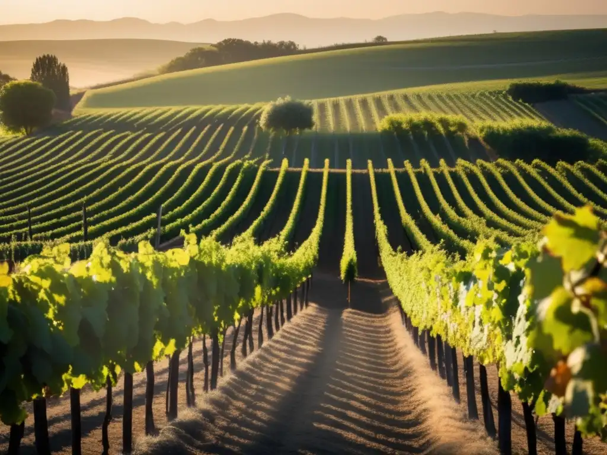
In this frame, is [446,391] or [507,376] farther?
[446,391]

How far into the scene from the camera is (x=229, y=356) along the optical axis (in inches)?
1085

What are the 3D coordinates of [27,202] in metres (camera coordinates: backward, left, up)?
(-63.53, 20.52, 1.87)

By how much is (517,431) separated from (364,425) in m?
3.09

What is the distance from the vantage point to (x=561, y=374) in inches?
111

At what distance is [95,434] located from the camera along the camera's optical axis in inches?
622

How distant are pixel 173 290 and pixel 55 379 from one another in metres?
5.86

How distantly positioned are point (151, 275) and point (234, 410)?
463 centimetres

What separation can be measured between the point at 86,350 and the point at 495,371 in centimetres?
1433

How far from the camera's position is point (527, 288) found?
3.39 m

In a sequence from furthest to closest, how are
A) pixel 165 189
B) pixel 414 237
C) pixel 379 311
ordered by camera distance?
1. pixel 165 189
2. pixel 414 237
3. pixel 379 311

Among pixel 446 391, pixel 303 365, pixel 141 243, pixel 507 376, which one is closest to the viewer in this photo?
pixel 507 376

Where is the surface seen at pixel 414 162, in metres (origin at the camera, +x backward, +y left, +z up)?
(-79.62, -10.36, 6.05)

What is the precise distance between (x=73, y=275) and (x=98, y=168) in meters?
62.5

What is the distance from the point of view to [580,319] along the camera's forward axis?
3010mm

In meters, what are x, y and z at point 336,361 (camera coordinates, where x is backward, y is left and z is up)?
(-25.56, -0.98, -4.00)

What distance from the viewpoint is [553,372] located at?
2902 millimetres

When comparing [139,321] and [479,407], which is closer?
[139,321]

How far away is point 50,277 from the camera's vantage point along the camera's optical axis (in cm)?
1137

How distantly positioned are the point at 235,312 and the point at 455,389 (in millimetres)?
6034

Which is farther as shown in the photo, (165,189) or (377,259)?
(165,189)

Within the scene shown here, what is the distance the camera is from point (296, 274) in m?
35.3

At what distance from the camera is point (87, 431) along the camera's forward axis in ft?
53.1
